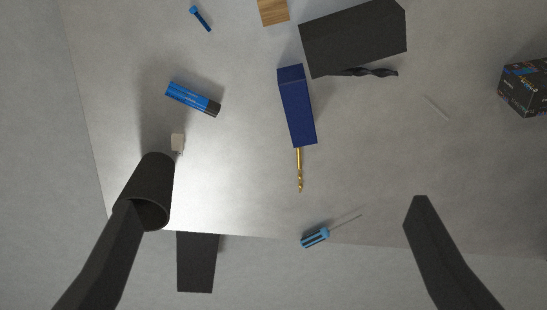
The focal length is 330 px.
Question: Range to the bolt at (199, 17)?
Answer: 33.6 cm.

Question: What's farther from the viewpoint: the USB stick at (177, 144) or the block at (273, 11)?
Answer: The USB stick.

Question: The surface at (137, 139) closer than 30 cm to the lens? Return a boolean.
Answer: False

Question: Which of the two, the surface at (78, 217) or the battery at (193, 99), is further from the camera?
Answer: The surface at (78, 217).

Question: Tell me how far into the scene the cup at (151, 188) sits, measured from the camera.
Answer: 40.1 cm.

Question: Taking the surface at (241, 224) as the reference, how far behind it is the surface at (335, 244) in depth?
Answer: 147.5 cm.

Question: The surface at (271, 66): more than 20 cm from the lens or not? Return a boolean.
Answer: True

